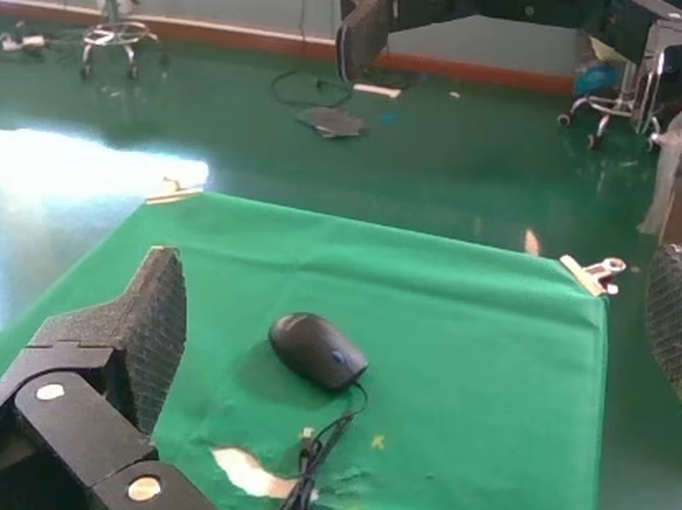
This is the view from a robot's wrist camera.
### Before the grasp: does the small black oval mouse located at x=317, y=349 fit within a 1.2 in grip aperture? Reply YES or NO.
NO.

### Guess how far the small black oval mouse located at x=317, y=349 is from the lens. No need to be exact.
I'd estimate 69 cm.

